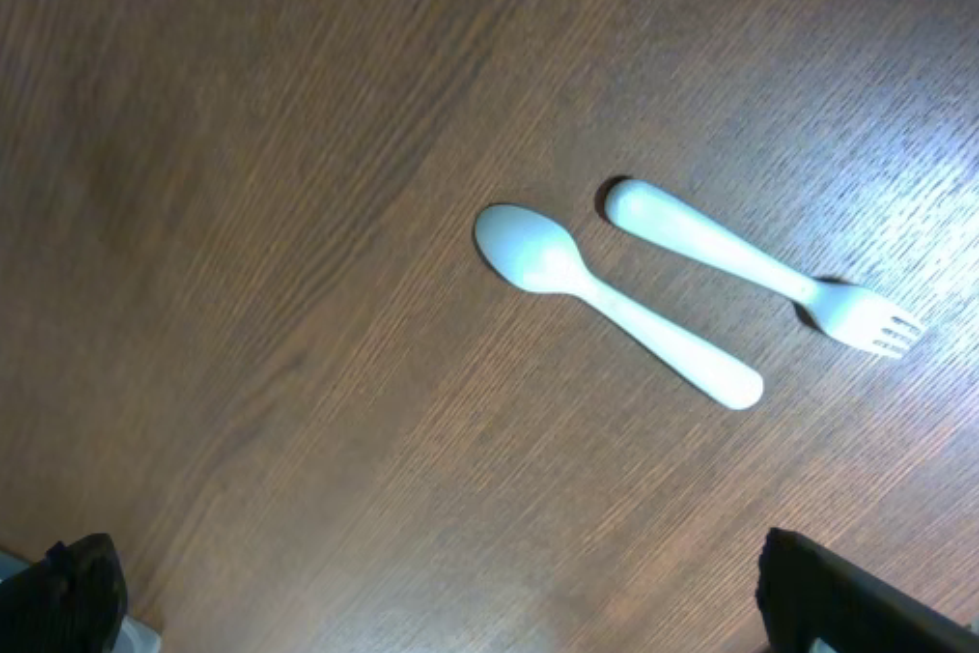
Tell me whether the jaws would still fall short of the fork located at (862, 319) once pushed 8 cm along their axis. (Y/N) Y
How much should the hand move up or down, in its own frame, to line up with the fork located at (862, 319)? down by 3.6 cm
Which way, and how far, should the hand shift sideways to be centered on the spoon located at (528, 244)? right by 4.5 cm
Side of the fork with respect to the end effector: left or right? right
